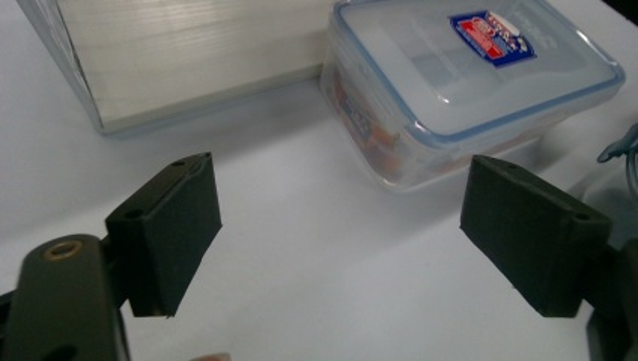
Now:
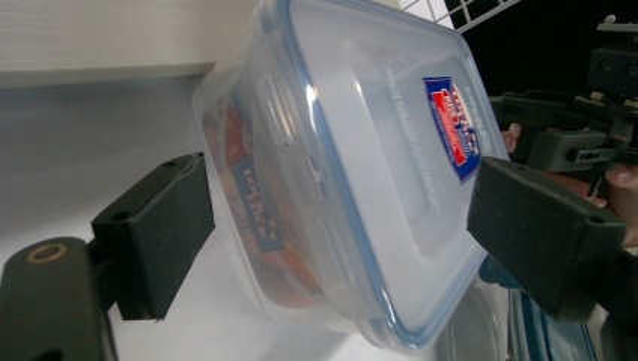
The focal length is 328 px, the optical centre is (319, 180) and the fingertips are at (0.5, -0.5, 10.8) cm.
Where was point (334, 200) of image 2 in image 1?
[378, 83]
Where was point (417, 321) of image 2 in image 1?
[447, 132]
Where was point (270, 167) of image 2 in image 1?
[353, 90]
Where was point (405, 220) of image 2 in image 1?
[431, 87]
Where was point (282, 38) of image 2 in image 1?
[337, 24]
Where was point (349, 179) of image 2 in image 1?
[385, 72]
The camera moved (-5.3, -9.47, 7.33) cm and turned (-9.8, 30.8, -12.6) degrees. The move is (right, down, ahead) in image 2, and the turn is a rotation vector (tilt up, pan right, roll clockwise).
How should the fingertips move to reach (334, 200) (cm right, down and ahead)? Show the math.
Match in image 1: (378, 83)
Lens distortion: small
Without the rotation = (378, 83) rotated by (9.8, -30.8, 12.6) degrees = (224, 9)
Parallax in y = 9 − 200 = -191 px
Pixels from centre = 9 − 180 = -171 px
Depth = (focal length × move down − pixels from centre × move ahead) ÷ parallax = (328 × (-9.47) − (-171) × 7.33) ÷ (-191) = (-3106.16 − (-1253.43)) ÷ (-191) = -1852.73 ÷ (-191) = 9.7 cm
Right of the camera = (x − centre x) × depth ÷ focal length = (334 − 319) × 9.7 ÷ 328 = 0.4 cm
Down from the camera = (y − centre y) × depth ÷ focal length = (200 − 180) × 9.7 ÷ 328 = 0.6 cm
Offset = (right, down, depth) − fingertips = (0.4, 0.6, 9.7) − (0.5, -0.5, 10.8) = (-0.1, 1.1, -1.1) cm
Between the fingers? yes
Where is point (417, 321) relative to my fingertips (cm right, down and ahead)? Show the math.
Match in image 1: (447, 132)
Lens distortion: small
Without the rotation = (447, 132) rotated by (9.8, -30.8, 12.6) degrees = (280, 86)
Parallax in y = 86 − 321 = -235 px
Pixels from centre = 86 − 180 = -94 px
Depth = (focal length × move down − pixels from centre × move ahead) ÷ parallax = (328 × (-9.47) − (-94) × 7.33) ÷ (-235) = (-3106.16 − (-689.02)) ÷ (-235) = -2417.14 ÷ (-235) = 10.3 cm
Right of the camera = (x − centre x) × depth ÷ focal length = (417 − 319) × 10.3 ÷ 328 = 3.1 cm
Down from the camera = (y − centre y) × depth ÷ focal length = (321 − 180) × 10.3 ÷ 328 = 4.4 cm
Offset = (right, down, depth) − fingertips = (3.1, 4.4, 10.3) − (0.5, -0.5, 10.8) = (2.6, 4.9, -0.5) cm
Between the fingers? no
